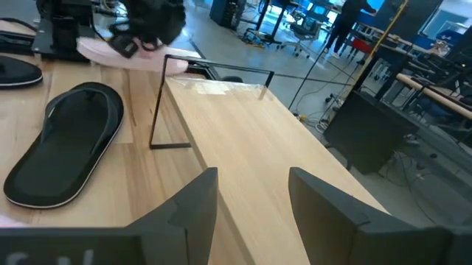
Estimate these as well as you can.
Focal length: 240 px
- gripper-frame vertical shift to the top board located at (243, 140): Down: 2.3 inches.
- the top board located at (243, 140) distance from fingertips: 7.8 inches.
